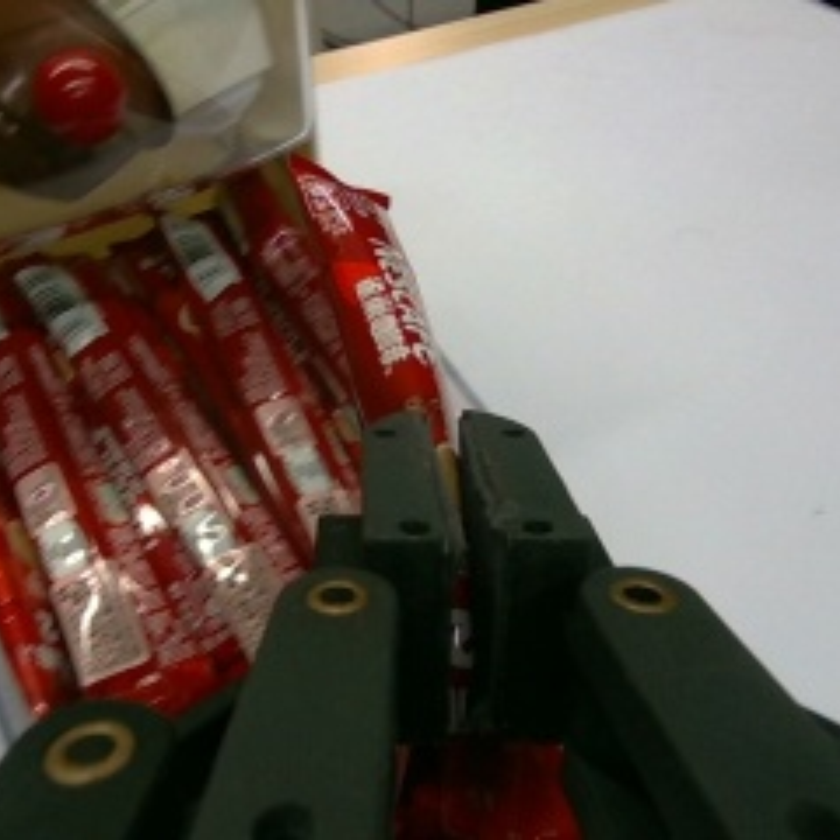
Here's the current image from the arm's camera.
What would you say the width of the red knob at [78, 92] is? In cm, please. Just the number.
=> 1.7
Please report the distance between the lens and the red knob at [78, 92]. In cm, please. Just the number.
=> 14.4
